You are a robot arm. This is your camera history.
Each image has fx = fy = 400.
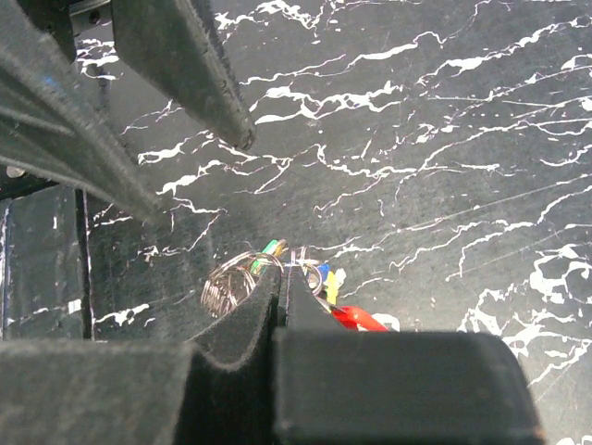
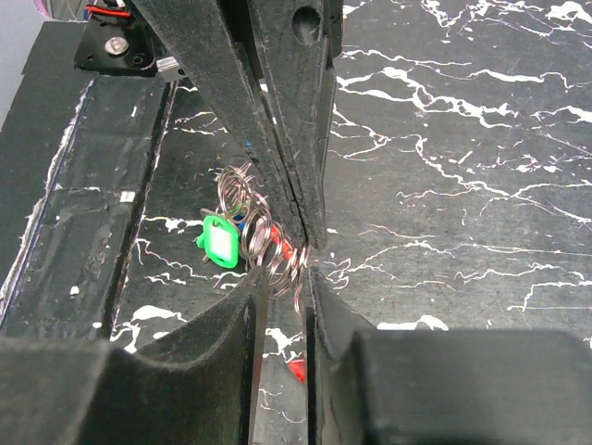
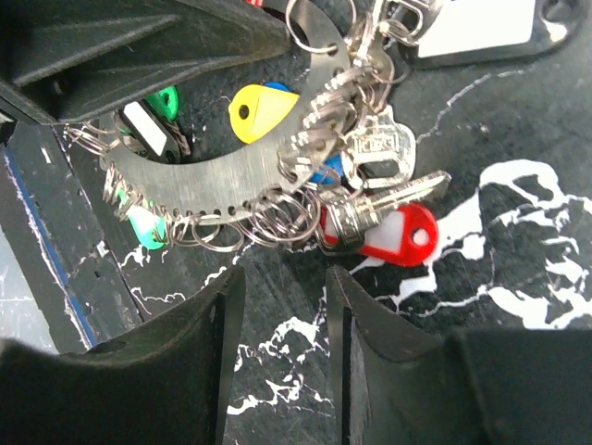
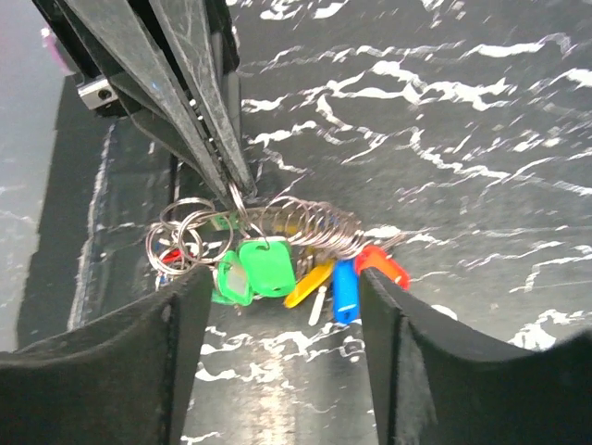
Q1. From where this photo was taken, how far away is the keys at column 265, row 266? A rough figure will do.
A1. Around 17 centimeters

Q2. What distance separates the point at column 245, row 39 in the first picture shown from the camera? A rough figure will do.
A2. Around 38 centimeters

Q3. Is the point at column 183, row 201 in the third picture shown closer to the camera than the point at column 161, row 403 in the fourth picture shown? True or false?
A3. False

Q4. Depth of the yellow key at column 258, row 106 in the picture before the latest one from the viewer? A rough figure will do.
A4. Around 15 centimeters

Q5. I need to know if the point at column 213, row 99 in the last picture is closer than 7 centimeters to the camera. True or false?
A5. False

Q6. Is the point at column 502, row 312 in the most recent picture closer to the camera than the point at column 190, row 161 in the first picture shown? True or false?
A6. True

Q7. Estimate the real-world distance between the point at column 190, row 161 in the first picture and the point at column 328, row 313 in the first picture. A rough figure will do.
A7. Around 27 centimeters

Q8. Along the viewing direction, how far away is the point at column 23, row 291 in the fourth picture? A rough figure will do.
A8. Around 34 centimeters

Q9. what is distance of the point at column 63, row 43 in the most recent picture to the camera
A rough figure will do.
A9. Around 17 centimeters

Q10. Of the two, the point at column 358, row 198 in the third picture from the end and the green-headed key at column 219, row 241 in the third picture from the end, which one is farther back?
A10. The point at column 358, row 198 in the third picture from the end

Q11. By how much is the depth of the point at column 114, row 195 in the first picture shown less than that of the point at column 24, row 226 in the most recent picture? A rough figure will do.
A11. 23 centimeters

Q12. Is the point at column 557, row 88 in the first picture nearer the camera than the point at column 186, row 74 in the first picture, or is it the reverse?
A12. The point at column 186, row 74 in the first picture

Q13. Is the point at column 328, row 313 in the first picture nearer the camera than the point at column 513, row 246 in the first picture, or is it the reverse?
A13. The point at column 328, row 313 in the first picture

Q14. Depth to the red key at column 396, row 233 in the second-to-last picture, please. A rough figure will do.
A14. Around 14 centimeters

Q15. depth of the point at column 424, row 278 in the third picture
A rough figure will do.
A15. Around 14 centimeters

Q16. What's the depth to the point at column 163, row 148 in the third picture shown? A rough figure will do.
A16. Around 19 centimeters

